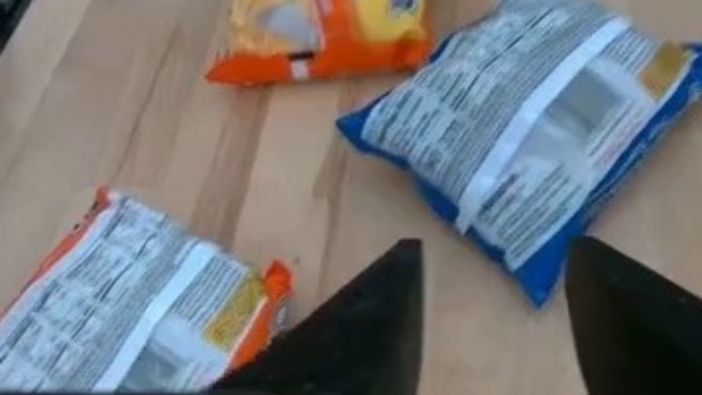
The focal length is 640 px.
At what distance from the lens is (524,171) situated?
0.784 ft

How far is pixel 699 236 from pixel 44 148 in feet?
1.059

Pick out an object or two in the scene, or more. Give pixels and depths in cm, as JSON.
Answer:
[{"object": "blue packet", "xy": [537, 130], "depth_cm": 23.8}]

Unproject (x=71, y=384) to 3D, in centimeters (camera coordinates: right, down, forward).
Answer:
(-10.0, 6.7, 24.9)

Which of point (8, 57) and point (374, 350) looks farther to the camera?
point (8, 57)

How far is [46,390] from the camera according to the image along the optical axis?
250mm

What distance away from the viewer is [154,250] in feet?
0.877

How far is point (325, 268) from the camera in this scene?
0.279 meters

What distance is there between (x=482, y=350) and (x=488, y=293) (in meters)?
0.023

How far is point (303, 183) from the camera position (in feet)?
0.994

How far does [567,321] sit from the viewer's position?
0.242 meters

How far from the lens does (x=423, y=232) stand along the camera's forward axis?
0.904 feet

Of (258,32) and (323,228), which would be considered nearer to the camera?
(323,228)

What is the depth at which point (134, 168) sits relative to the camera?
0.332 m

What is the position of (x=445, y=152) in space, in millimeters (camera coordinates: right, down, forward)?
(38, -18, 250)

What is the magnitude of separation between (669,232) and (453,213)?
0.089m

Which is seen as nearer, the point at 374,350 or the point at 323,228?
the point at 374,350

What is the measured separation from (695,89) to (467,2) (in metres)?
0.133
